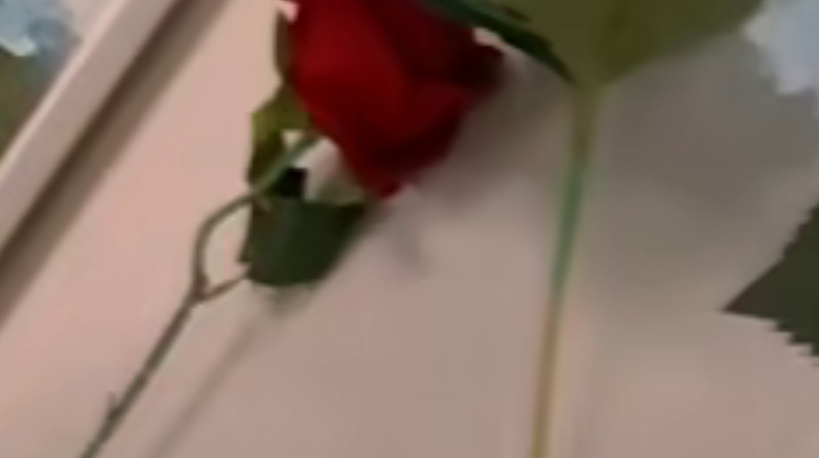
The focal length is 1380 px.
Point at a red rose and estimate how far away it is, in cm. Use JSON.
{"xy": [390, 85], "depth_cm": 45.9}
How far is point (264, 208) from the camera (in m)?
0.53
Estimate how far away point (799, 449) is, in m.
0.34
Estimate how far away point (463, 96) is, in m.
0.48
